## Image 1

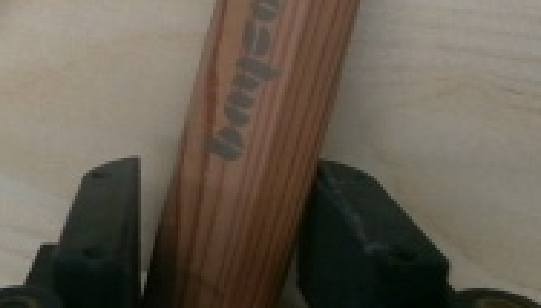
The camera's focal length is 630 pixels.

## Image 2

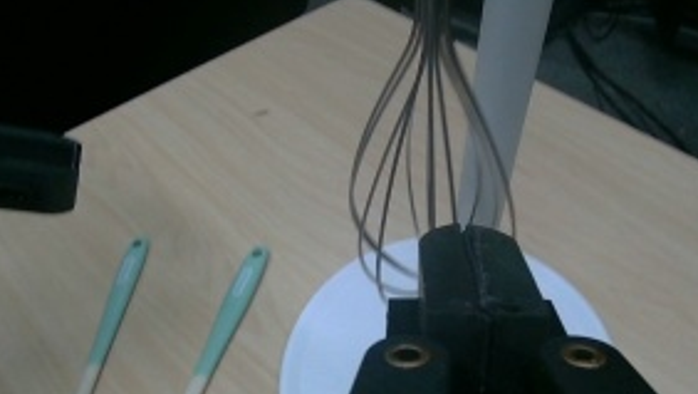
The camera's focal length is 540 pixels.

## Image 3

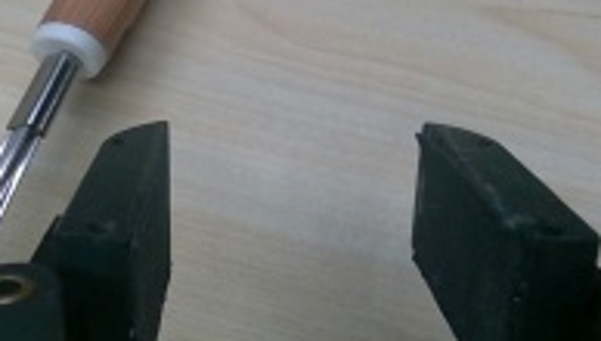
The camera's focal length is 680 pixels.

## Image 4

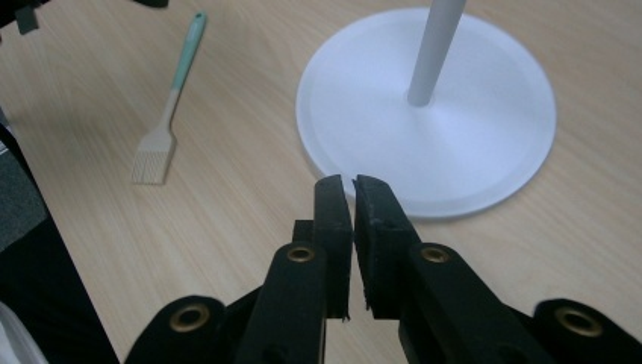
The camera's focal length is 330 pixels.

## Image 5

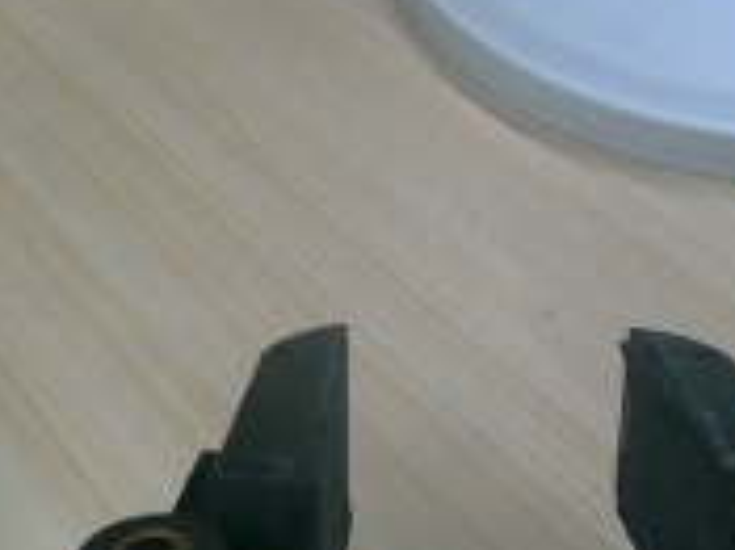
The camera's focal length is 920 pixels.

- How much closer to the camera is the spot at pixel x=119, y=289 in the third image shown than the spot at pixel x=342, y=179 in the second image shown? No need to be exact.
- 389 millimetres
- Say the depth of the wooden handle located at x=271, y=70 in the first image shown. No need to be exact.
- approx. 91 millimetres
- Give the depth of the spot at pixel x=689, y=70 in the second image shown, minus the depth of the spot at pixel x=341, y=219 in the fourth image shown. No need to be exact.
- 1478 millimetres
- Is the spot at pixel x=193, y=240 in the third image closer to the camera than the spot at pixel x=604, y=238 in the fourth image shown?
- yes
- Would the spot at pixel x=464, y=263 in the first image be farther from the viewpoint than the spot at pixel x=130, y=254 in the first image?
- yes
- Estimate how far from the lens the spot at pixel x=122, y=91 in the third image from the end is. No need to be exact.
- approx. 169 millimetres
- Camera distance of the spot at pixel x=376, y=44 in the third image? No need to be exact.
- approx. 171 millimetres
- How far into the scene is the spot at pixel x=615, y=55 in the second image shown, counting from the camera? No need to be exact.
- approx. 1641 millimetres
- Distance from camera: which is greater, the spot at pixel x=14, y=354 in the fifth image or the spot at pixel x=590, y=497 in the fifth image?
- the spot at pixel x=14, y=354 in the fifth image
